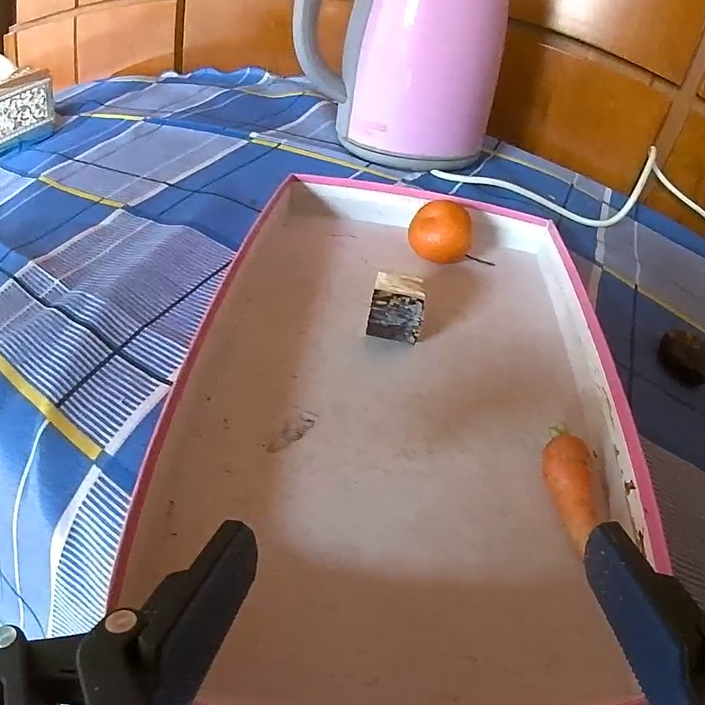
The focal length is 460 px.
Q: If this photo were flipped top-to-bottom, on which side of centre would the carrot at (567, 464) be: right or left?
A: right
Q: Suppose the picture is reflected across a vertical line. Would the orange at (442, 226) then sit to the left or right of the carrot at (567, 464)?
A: right
